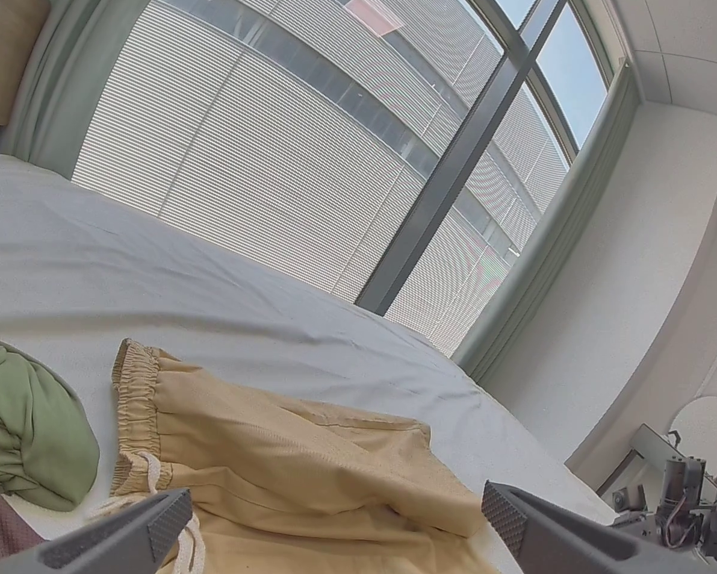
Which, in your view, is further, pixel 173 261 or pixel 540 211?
pixel 540 211

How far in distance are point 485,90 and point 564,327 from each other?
1497mm

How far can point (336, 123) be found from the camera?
47.79 inches

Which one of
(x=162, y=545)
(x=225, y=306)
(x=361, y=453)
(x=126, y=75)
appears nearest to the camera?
(x=162, y=545)

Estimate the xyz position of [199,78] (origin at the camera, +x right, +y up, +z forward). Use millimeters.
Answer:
(-520, 735, 902)

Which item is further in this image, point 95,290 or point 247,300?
point 247,300

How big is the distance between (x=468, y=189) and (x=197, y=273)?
54.74 inches

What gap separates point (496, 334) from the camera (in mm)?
1868

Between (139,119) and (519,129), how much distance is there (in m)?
1.833

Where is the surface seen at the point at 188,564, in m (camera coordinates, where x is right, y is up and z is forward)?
(-0.100, -0.162, 0.123)

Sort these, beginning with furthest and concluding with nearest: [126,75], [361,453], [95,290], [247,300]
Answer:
[126,75]
[247,300]
[95,290]
[361,453]

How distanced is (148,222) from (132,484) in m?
0.845

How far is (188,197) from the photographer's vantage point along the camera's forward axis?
1.032m

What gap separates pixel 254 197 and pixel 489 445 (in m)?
1.135

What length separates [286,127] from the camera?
112.1 centimetres

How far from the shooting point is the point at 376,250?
155.2 centimetres

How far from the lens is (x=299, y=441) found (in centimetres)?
21.5

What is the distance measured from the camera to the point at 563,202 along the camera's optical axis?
1746 mm

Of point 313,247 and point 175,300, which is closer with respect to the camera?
point 175,300

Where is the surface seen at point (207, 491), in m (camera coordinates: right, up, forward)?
(-0.107, -0.144, 0.177)

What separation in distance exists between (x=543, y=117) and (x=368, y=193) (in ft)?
4.305

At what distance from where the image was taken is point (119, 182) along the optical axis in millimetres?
880

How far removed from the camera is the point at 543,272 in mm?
1866
